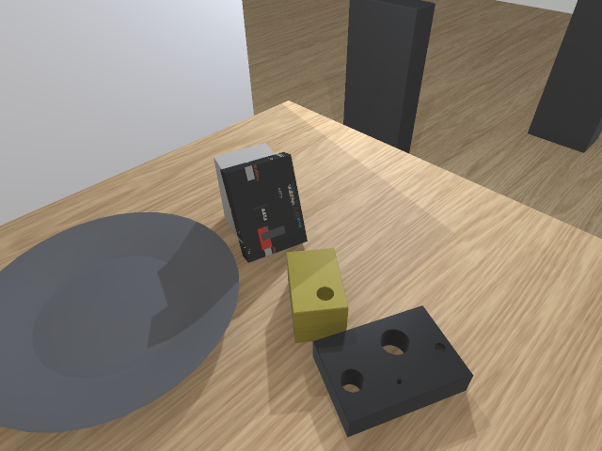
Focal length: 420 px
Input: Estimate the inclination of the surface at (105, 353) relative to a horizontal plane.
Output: ~0°
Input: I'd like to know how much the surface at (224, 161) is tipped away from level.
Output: ~1°
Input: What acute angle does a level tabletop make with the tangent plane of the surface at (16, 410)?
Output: ~25°
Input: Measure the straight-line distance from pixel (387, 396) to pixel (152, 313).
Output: ~24 cm
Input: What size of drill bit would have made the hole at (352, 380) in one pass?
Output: ~2 cm
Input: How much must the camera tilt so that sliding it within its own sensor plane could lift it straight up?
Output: ~41°
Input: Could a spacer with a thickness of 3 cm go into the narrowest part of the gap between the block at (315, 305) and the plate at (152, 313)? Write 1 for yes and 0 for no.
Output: 1
